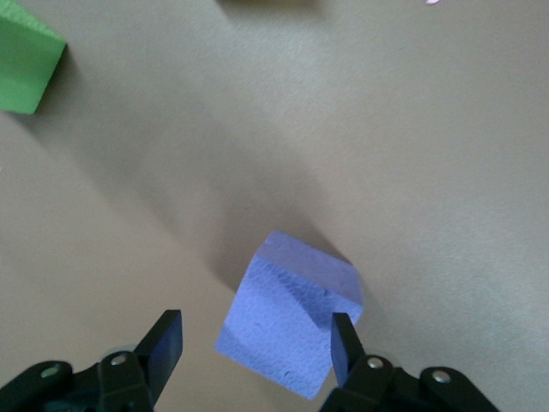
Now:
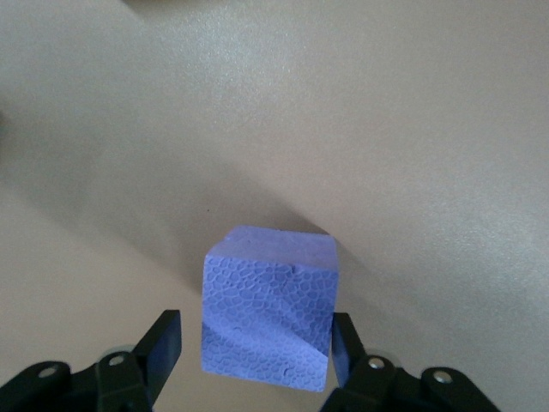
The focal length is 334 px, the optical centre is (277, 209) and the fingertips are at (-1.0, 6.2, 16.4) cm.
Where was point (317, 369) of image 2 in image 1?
[315, 380]
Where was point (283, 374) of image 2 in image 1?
[283, 375]
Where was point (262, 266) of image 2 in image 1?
[300, 281]
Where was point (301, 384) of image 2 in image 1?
[296, 388]
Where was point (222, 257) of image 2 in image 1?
[268, 262]
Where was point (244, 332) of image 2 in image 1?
[263, 330]
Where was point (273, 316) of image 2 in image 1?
[294, 325]
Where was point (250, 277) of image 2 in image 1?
[287, 287]
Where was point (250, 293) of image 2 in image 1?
[281, 300]
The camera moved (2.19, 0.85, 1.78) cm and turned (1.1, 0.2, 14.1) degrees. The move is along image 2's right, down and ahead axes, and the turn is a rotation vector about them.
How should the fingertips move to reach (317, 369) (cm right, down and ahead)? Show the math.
Match in image 1: (315, 380)
Lens distortion: small
With the camera's turn undone = (315, 380) rotated by (-1.1, -0.2, -14.1) degrees = (356, 374)
Disparity in x = 356 − 317 = 39 px
Pixels from centre = 356 − 277 = 79 px
Depth = (focal length × move right − pixels from centre × move ahead) / disparity = (334 × 2.19 − 79 × 1.78) / 39 = (731.46 − 140.62) / 39 = 590.84 / 39 = 15.1 cm
Right of the camera = (x − centre x) × depth / focal length = (317 − 277) × 15.1 / 334 = 1.8 cm
Down from the camera = (y − centre y) × depth / focal length = (369 − 209) × 15.1 / 334 = 7.2 cm
Offset = (right, down, depth) − fingertips = (1.8, 7.2, 15.1) − (-1.0, 6.2, 16.4) = (2.8, 1.0, -1.3) cm
Would the fingertips close on that exact spot? maybe
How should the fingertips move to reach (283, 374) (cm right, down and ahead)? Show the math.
Match in image 1: (283, 375)
Lens distortion: small
With the camera's turn undone = (283, 375) rotated by (-1.1, -0.2, -14.1) degrees = (323, 377)
Disparity in x = 323 − 283 = 40 px
Pixels from centre = 323 − 277 = 46 px
Depth = (focal length × move right − pixels from centre × move ahead) / disparity = (334 × 2.19 − 46 × 1.78) / 40 = (731.46 − 81.88) / 40 = 649.58 / 40 = 16.2 cm
Right of the camera = (x − centre x) × depth / focal length = (283 − 277) × 16.2 / 334 = 0.3 cm
Down from the camera = (y − centre y) × depth / focal length = (374 − 209) × 16.2 / 334 = 8.0 cm
Offset = (right, down, depth) − fingertips = (0.3, 8.0, 16.2) − (-1.0, 6.2, 16.4) = (1.3, 1.8, -0.2) cm
Would the fingertips close on that exact spot? no
